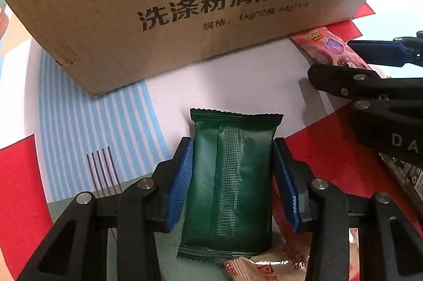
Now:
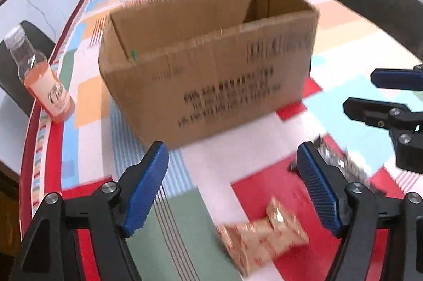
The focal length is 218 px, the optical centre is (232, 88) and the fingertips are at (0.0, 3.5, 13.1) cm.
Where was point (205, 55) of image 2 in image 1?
out of view
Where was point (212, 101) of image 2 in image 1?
out of view
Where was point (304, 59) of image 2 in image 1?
out of view
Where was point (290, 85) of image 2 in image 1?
out of view
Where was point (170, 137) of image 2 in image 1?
[126, 53]
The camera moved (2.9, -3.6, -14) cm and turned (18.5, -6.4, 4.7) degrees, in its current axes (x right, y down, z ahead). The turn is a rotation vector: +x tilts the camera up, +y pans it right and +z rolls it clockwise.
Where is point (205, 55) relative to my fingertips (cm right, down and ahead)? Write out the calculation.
Same point in image 1: out of view, so can't triangulate
Depth ≈ 19.3 cm
Right of the camera = (x - centre x) · depth / focal length = (205 - 232) · 19.3 / 218 = -2.4 cm
Down from the camera = (y - centre y) · depth / focal length = (55 - 88) · 19.3 / 218 = -2.9 cm
From the fingertips = (right, down, depth) - fingertips = (-2.4, -2.9, 19.3) - (0.0, 3.5, 13.1) = (-2.4, -6.4, 6.2) cm
If I closed now, would that point be between the fingertips? no
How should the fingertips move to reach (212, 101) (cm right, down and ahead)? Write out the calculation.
Same point in image 1: out of view, so can't triangulate
Depth ≈ 23.7 cm
Right of the camera = (x - centre x) · depth / focal length = (212 - 232) · 23.7 / 218 = -2.2 cm
Down from the camera = (y - centre y) · depth / focal length = (101 - 88) · 23.7 / 218 = 1.4 cm
From the fingertips = (right, down, depth) - fingertips = (-2.2, 1.4, 23.7) - (0.0, 3.5, 13.1) = (-2.2, -2.1, 10.6) cm
If I closed now, would that point be between the fingertips? no
